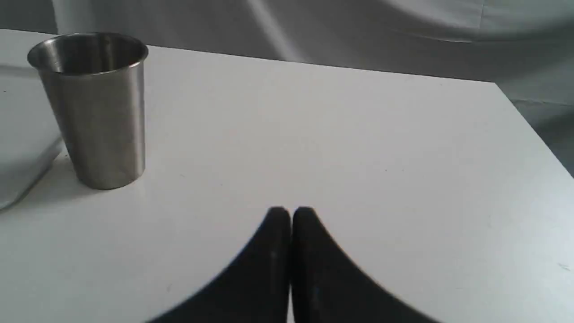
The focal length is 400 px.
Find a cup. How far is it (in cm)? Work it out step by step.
Position in the image: (88, 64)
Edge pixels: (87, 33), (87, 185)
Size in the image = 185 - 33 = 152 px
Actual size ≈ 12.6 cm
Distance from the camera = focal length · actual size / size in the image = 400 · 12.6 / 152 = 33.2 cm
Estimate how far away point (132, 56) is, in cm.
33.3
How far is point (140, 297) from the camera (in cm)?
25.9
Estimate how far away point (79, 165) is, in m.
0.326
